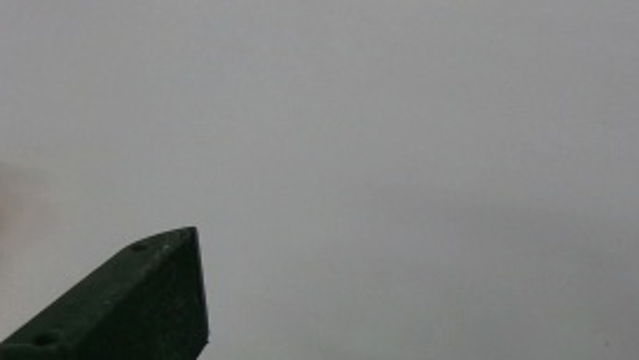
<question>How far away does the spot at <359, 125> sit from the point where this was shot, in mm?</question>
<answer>Around 202 mm.</answer>
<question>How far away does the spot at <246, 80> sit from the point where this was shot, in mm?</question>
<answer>Around 241 mm.</answer>
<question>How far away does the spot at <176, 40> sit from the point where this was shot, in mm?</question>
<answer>Around 282 mm.</answer>
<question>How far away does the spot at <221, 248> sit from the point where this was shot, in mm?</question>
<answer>Around 168 mm.</answer>
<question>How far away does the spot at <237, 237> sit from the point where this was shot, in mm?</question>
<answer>Around 171 mm.</answer>
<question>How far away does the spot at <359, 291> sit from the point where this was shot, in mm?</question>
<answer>Around 146 mm.</answer>
